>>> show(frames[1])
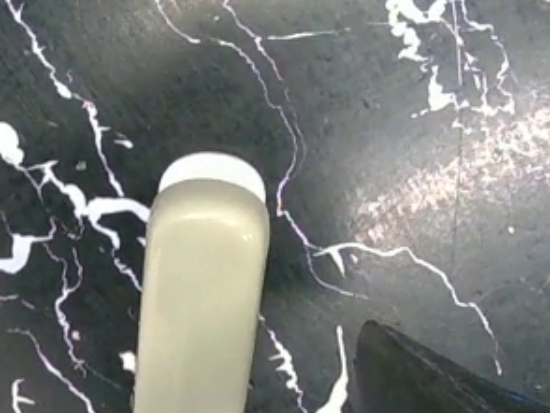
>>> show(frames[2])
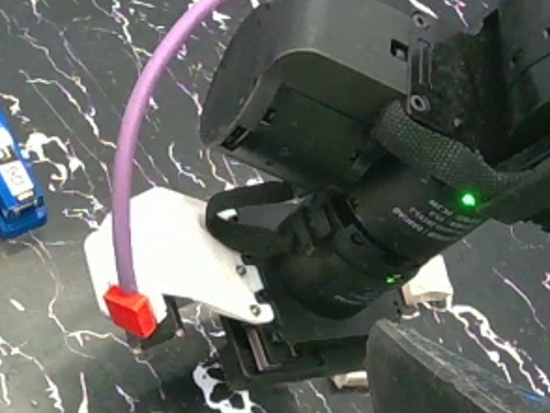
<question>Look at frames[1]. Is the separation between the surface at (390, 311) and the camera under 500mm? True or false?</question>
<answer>True.</answer>
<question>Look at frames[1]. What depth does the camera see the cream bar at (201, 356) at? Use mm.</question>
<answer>172mm.</answer>
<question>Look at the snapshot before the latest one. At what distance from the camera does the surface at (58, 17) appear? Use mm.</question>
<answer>198mm.</answer>
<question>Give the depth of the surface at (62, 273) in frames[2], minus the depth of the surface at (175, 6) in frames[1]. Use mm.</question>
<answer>239mm.</answer>
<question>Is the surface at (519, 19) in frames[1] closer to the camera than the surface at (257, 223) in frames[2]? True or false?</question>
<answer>True.</answer>
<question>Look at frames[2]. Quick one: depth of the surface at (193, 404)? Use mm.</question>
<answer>427mm.</answer>
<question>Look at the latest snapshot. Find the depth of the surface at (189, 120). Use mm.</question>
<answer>530mm.</answer>
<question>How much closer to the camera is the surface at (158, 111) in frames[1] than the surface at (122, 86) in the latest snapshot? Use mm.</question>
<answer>321mm.</answer>
